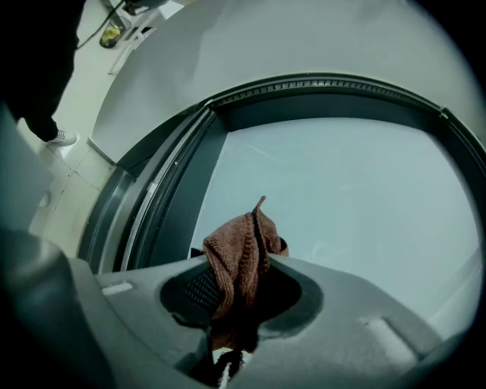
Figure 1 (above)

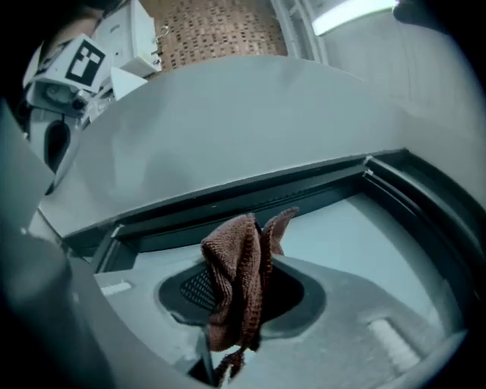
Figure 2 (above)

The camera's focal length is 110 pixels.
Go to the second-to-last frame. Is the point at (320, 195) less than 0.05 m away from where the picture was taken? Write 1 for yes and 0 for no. 0
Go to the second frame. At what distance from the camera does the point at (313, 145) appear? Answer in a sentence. The depth at the point at (313, 145) is 0.280 m.
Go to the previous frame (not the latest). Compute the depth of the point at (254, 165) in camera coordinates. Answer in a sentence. From the lens, the point at (254, 165) is about 0.189 m away.
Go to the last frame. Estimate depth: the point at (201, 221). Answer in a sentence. Seen from the camera, the point at (201, 221) lies at a depth of 0.211 m.
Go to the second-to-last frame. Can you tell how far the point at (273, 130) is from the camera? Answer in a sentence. The point at (273, 130) sits 0.231 m from the camera.
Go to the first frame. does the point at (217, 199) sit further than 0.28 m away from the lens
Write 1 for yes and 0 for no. 0
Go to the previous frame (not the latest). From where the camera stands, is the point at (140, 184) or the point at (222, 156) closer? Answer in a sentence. Of the point at (222, 156) and the point at (140, 184), the one nearer the lens is the point at (140, 184).
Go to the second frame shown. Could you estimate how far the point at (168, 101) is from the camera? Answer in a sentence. The point at (168, 101) is at a depth of 0.169 m.
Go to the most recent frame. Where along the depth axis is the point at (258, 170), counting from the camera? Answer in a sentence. Judging by eye, the point at (258, 170) is 0.289 m from the camera.
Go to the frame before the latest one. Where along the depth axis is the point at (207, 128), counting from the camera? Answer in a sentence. The point at (207, 128) sits 0.205 m from the camera.
